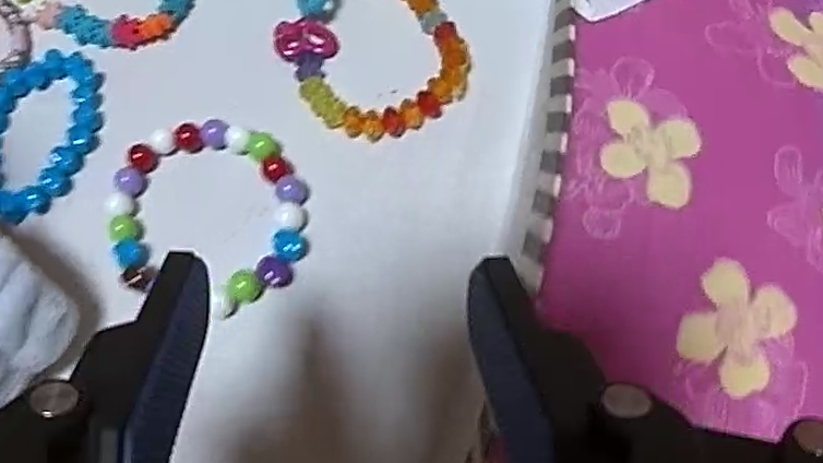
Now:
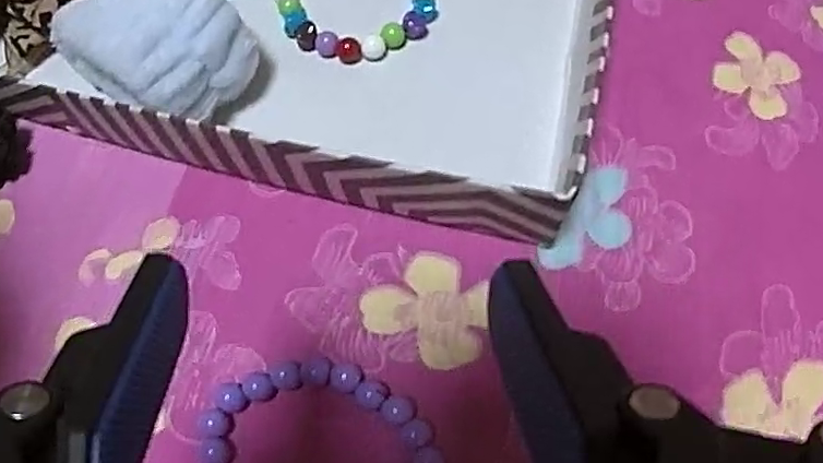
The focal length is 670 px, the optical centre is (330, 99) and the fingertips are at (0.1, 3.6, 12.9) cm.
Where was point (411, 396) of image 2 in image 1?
out of view
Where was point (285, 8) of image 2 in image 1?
[116, 232]
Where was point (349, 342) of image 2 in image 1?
out of view
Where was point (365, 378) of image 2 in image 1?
out of view
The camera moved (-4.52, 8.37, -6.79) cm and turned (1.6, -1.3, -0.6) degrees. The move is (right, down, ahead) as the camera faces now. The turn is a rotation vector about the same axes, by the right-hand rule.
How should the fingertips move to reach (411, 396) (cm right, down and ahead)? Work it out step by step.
In image 1: out of view, so can't triangulate
Estimated depth ≈ 18.4 cm
Right of the camera ≈ 2.4 cm
Down from the camera ≈ 8.8 cm
Offset = (right, down, depth) - fingertips = (2.4, 8.8, 18.4) - (0.1, 3.6, 12.9) = (2.3, 5.2, 5.5) cm
Would closing now pinch that exact spot? no
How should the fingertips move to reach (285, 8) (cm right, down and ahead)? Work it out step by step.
In image 1: (116, 232)
Lens distortion: small
Without the rotation = (116, 232) rotated by (-1.6, 1.3, 0.6) degrees = (130, 248)
Parallax in y = 248 - 8 = 240 px
Pixels from centre = 248 - 99 = 149 px
Depth = (focal length · move down - pixels from centre · move ahead) / parallax = (670 · 8.37 - 149 · (-6.79)) / 240 = (5607.9 - (-1011.71)) / 240 = 6619.61 / 240 = 27.6 cm
Right of the camera = (x - centre x) · depth / focal length = (285 - 330) · 27.6 / 670 = -1.9 cm
Down from the camera = (y - centre y) · depth / focal length = (8 - 99) · 27.6 / 670 = -3.7 cm
Offset = (right, down, depth) - fingertips = (-1.9, -3.7, 27.6) - (0.1, 3.6, 12.9) = (-2.0, -7.3, 14.7) cm
Would closing now pinch that exact spot? no
